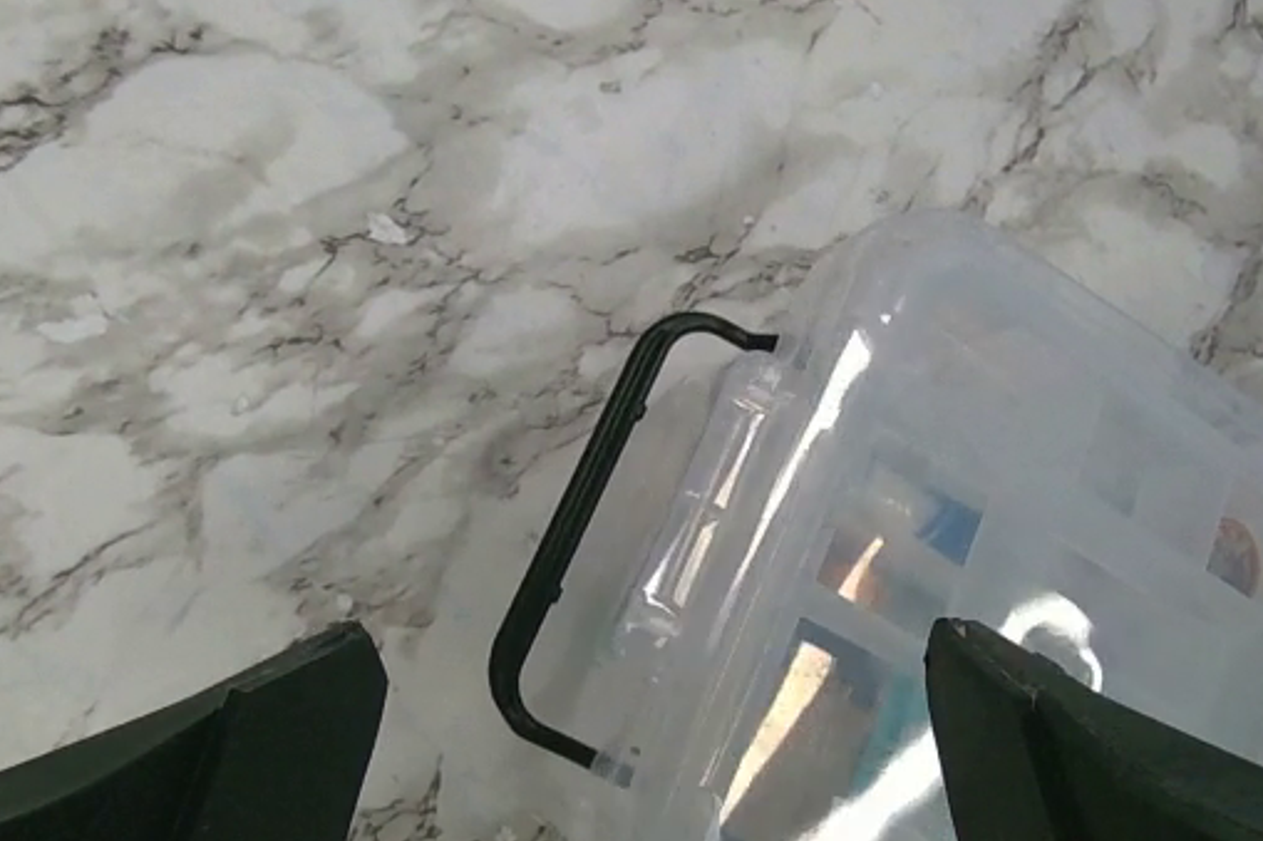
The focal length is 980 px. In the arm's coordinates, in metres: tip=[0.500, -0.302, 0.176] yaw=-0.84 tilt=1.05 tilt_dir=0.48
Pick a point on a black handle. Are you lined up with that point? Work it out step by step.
Black handle: at (537, 594)
Going straight down, the gripper lands at: (535, 643)
Error right in the image: about 0.000 m
Error up in the image: about 0.011 m
Image right, in the arm's axes = (cos(yaw), sin(yaw)) = (cos(-0.84), sin(-0.84)) = (0.667, -0.745)
Image up, in the arm's axes = (-sin(yaw), cos(yaw)) = (0.745, 0.667)
Move = error right * image right + error up * image up = 0.000 * (0.667, -0.745) + 0.011 * (0.745, 0.667) = (0.008, 0.007) m
Target = tip + move = (0.500, -0.302) + (0.008, 0.007) = (0.508, -0.295) m
Distance to move = sqrt(0.008^2 + 0.007^2) = 0.011 m
Lined up (within 0.02 m)? 0.011 < 0.02, so yes
